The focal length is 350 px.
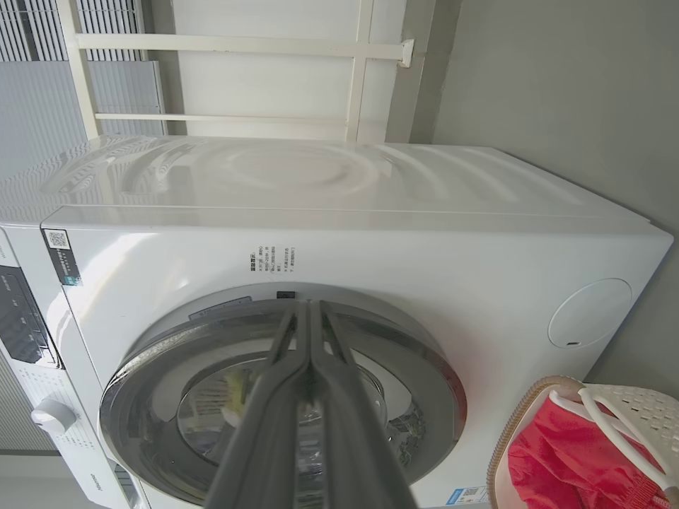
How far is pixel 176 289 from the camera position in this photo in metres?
0.345

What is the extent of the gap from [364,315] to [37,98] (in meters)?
1.173

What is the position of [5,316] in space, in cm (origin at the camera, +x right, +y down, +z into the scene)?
(-38.0, 7.1, 34.5)

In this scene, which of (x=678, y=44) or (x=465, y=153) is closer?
(x=678, y=44)

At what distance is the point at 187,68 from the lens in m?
0.931

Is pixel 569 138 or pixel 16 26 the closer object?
pixel 569 138

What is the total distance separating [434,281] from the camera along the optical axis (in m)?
0.373

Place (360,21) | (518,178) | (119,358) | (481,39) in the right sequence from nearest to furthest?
(119,358) < (518,178) < (481,39) < (360,21)

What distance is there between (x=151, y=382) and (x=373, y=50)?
3.077ft

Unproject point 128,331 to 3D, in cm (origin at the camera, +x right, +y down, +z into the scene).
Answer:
(-23.8, 8.9, 36.5)

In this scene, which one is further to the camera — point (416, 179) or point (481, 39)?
point (481, 39)

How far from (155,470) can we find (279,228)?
0.367m

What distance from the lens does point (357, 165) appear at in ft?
1.701

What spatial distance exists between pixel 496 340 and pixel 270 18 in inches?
37.89

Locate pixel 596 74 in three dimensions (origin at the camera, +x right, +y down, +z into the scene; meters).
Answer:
(0.357, -0.250, 0.504)

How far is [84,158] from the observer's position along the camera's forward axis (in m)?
0.486

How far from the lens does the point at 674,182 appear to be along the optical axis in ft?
1.329

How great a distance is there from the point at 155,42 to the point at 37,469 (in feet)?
6.983

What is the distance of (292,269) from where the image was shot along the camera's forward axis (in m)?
0.348

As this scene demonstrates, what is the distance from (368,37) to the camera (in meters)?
0.926

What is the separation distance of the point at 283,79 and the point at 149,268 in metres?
0.828

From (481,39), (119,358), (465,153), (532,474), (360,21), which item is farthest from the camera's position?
(360,21)

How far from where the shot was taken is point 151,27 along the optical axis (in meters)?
0.877
